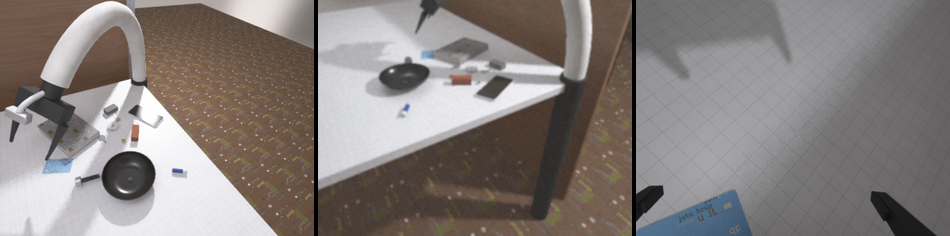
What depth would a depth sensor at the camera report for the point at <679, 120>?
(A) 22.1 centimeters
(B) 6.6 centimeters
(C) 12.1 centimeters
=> A
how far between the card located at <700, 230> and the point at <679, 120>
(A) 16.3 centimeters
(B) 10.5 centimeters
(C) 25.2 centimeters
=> B
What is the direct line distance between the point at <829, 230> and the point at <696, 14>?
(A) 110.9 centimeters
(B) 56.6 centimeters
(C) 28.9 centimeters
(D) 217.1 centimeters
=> C
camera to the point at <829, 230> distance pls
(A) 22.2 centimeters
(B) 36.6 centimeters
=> A
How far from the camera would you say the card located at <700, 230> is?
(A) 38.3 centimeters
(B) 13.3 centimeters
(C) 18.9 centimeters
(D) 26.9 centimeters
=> C
